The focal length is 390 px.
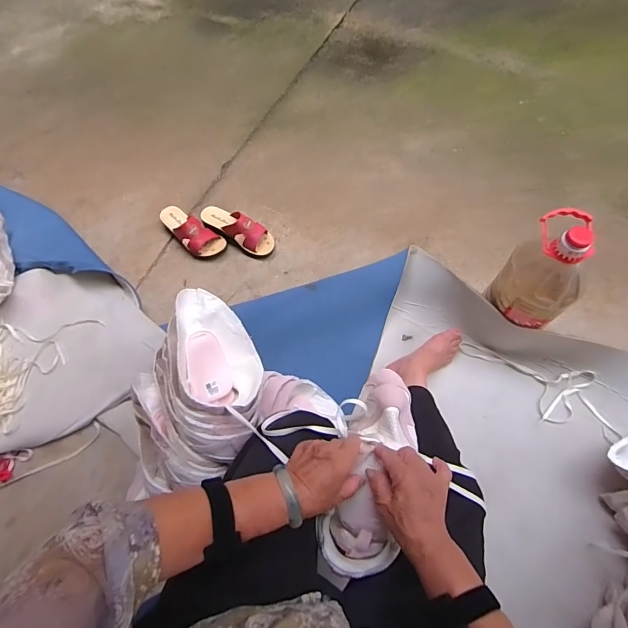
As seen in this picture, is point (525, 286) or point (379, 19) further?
point (379, 19)

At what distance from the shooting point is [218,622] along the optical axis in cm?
38.5

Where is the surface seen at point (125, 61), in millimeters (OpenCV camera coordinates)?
(-743, -993, 1547)

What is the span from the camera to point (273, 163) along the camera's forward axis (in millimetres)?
1261

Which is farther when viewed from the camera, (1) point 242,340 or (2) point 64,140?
(2) point 64,140

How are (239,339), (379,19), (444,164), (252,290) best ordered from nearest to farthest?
(239,339) < (252,290) < (444,164) < (379,19)

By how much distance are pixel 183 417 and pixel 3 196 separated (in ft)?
3.254

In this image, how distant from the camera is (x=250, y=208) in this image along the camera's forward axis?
1.180 m

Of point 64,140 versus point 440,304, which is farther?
point 64,140

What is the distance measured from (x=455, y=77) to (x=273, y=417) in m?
1.439

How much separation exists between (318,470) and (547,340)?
0.722m

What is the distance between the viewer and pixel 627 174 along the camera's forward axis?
1.212 metres

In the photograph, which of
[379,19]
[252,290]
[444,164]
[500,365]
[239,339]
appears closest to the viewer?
[239,339]

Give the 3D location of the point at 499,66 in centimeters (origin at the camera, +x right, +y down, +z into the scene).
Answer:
(68.1, -90.7, 144.1)

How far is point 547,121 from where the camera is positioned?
4.408 feet

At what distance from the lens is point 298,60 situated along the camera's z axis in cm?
148.9

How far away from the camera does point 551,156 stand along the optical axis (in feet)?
4.235

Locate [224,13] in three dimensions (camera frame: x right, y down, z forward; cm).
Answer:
(-37.2, -125.5, 164.1)

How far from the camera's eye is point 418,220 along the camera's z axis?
113.0 cm

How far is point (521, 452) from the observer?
870 millimetres

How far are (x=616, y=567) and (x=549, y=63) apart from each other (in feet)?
5.249

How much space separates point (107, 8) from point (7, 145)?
818mm

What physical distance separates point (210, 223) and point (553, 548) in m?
1.079
